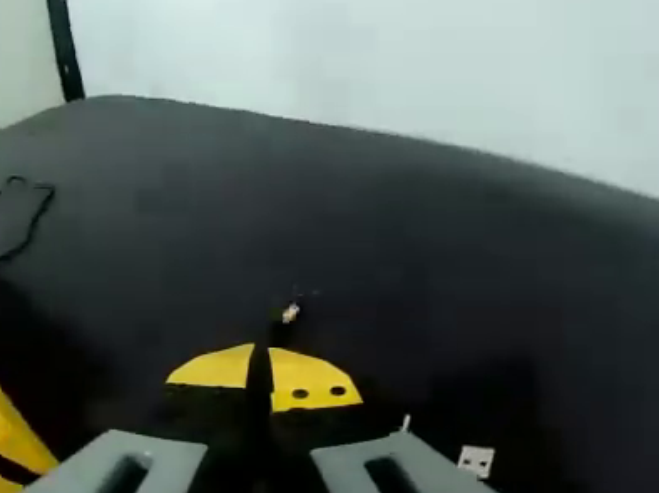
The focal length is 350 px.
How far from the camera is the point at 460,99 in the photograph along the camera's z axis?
0.28 metres

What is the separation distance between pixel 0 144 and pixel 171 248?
1.637 ft

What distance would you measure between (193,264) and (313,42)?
26.2cm

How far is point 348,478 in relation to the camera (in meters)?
0.05

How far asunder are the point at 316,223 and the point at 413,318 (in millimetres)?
89

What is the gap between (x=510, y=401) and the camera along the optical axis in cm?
11.6

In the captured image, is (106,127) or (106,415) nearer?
(106,415)

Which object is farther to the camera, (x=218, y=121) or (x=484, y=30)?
(x=218, y=121)

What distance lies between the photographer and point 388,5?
261 mm

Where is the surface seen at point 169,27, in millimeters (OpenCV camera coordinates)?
(-218, -306, 386)

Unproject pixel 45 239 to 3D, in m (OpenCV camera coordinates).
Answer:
(-0.196, 0.004, 0.188)

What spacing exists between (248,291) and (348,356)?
0.197ft

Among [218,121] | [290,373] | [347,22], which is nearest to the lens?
[290,373]

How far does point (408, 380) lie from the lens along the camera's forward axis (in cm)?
12.9

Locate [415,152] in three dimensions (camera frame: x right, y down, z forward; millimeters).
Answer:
(78, -80, 297)

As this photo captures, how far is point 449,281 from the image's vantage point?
0.567 feet

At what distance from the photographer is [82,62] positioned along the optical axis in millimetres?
542

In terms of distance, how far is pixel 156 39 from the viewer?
410mm

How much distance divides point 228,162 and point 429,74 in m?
0.20

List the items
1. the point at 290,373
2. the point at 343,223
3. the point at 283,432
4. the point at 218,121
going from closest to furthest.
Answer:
the point at 283,432 → the point at 290,373 → the point at 343,223 → the point at 218,121

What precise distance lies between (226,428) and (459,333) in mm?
112

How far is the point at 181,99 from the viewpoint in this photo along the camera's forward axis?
0.45m

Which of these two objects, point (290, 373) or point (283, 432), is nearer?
point (283, 432)
